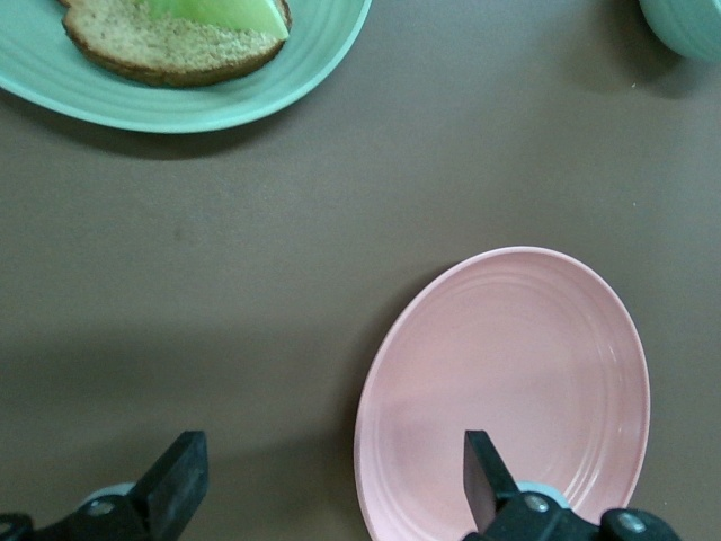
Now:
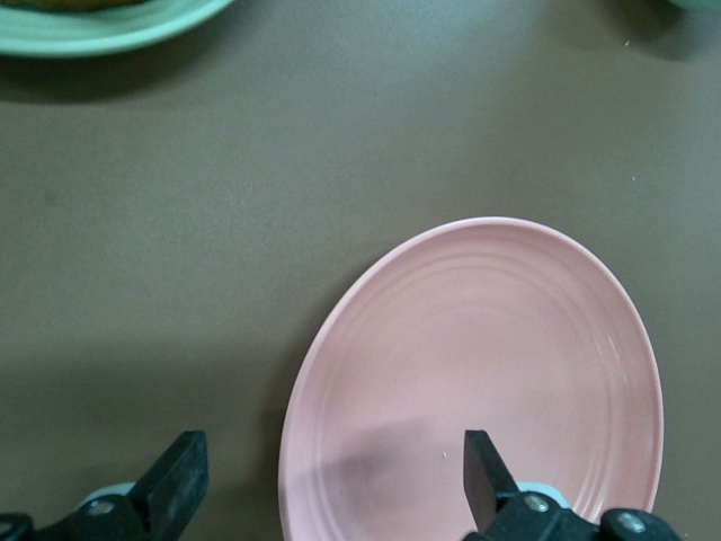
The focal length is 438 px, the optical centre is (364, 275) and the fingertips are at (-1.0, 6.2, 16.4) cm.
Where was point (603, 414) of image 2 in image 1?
[600, 404]
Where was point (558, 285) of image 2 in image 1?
[567, 298]
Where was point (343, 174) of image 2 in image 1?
[398, 208]
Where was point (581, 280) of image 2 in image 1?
[587, 294]
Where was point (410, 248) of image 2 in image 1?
[451, 275]
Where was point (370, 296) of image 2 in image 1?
[420, 311]
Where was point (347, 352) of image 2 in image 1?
[399, 355]
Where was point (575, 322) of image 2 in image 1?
[580, 328]
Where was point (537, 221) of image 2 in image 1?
[552, 243]
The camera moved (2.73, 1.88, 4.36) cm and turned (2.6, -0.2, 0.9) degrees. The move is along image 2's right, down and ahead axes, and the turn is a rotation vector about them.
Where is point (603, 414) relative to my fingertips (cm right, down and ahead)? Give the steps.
Match in image 1: (600, 404)
Lens distortion: small
Corrected for the turn = (600, 404) rotated by (-2.6, 0.2, -0.9) degrees = (608, 422)
Parallax in y = 422 − 414 = 8 px, too small to triangulate
Depth ≈ 23.0 cm
Right of the camera ≈ 12.7 cm
Down from the camera ≈ 7.4 cm
From the fingertips = (right, down, depth) − fingertips = (12.7, 7.4, 23.0) − (-1.0, 6.2, 16.4) = (13.7, 1.2, 6.6) cm
Between the fingers? no
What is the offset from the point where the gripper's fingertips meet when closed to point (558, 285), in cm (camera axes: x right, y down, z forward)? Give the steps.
Match in image 1: (567, 298)
Lens distortion: small
Corrected for the turn = (567, 298) rotated by (-2.6, 0.2, -0.9) degrees = (570, 315)
Parallax in y = 315 − 285 = 30 px
Pixels from centre = 315 − 275 = 40 px
Depth = (focal length × move down − pixels from centre × move ahead) / parallax = (438 × 1.88 − 40 × 4.36) / 30 = (823.44 − 174.4) / 30 = 649.04 / 30 = 21.6 cm
Right of the camera = (x − centre x) × depth / focal length = (558 − 364) × 21.6 / 438 = 9.6 cm
Down from the camera = (y − centre y) × depth / focal length = (285 − 275) × 21.6 / 438 = 0.5 cm
From the fingertips = (right, down, depth) − fingertips = (9.6, 0.5, 21.6) − (-1.0, 6.2, 16.4) = (10.6, -5.7, 5.2) cm
Between the fingers? no
